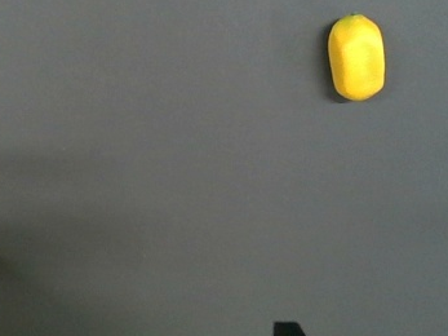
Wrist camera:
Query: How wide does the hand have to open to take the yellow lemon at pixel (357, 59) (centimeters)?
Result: about 5.0 cm
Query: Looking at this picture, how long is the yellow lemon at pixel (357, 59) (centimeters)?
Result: about 8.1 cm
